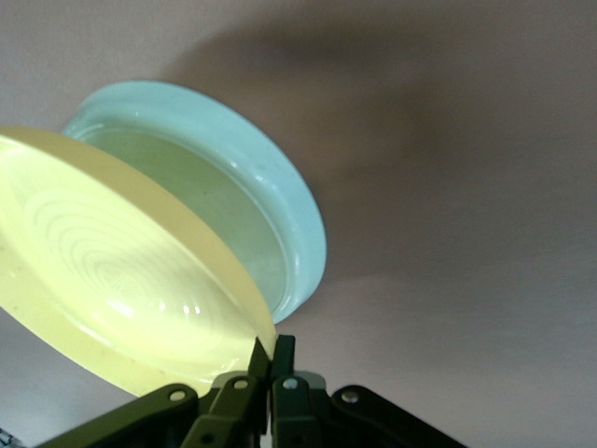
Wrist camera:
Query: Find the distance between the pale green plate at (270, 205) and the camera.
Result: 7.0 inches.
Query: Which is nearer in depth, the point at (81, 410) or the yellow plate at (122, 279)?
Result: The yellow plate at (122, 279).
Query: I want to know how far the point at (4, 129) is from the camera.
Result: 4.5 inches.
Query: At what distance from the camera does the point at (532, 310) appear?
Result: 7.5 inches.
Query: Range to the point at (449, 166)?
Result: 6.2 inches.
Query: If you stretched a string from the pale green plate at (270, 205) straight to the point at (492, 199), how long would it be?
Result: 4.0 inches.
